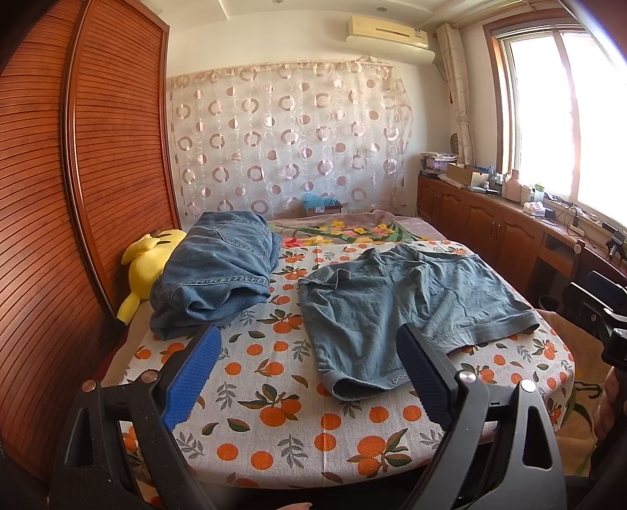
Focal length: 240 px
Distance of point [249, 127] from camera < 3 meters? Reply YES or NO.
YES

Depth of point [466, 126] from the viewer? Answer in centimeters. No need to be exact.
~161 centimeters

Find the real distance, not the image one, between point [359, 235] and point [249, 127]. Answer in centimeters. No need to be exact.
~144 centimeters

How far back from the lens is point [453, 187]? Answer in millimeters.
~1667 millimeters

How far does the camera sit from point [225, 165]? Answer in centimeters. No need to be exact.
~201 centimeters

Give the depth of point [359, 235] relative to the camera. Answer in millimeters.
~1321 millimeters

